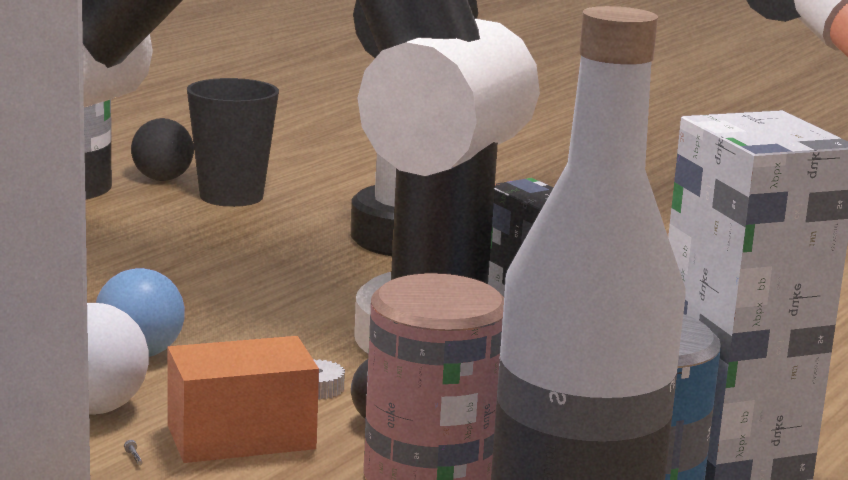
The can @ (432, 378) appears at a camera distance of 0.86 m.
Measured from the camera, the cup @ (232, 138) sits behind the block @ (242, 398) by 0.40 m.
Point (420, 451) lies at roughly 0.88 m from the camera.
